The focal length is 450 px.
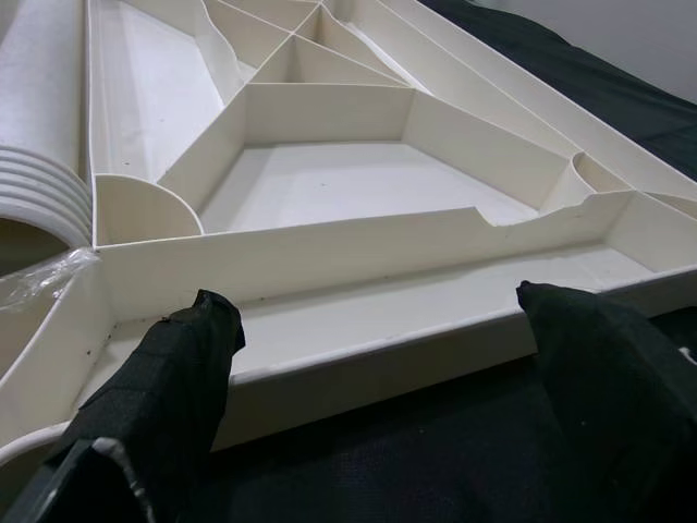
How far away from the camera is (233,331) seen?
9.6 centimetres

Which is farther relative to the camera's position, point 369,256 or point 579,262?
point 579,262

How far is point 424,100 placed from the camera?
0.260 metres

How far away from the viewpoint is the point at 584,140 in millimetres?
276

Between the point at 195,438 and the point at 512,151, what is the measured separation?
0.727 feet

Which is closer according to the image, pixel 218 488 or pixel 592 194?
pixel 218 488

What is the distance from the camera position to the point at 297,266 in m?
0.161

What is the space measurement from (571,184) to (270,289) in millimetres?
163

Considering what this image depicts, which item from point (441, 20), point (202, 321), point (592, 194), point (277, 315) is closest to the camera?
point (202, 321)

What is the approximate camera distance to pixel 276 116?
0.770ft

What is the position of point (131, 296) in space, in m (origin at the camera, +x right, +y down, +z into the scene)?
(-0.069, 0.011, 0.136)

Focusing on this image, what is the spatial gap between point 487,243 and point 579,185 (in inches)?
2.55

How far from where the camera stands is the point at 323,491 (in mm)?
118

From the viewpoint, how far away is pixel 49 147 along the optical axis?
144mm

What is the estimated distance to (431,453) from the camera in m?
0.132

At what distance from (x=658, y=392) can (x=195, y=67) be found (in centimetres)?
32.0

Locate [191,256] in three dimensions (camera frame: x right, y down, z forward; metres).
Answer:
(-0.050, -0.002, 0.136)

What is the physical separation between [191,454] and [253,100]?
0.190 metres

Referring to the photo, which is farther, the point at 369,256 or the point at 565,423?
the point at 369,256

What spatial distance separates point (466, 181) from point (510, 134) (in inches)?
1.41

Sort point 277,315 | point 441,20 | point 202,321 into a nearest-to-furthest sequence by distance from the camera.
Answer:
point 202,321 → point 277,315 → point 441,20

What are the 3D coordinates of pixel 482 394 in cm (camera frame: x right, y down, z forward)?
(4.2, 4.5, 15.2)

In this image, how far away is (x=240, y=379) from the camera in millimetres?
102
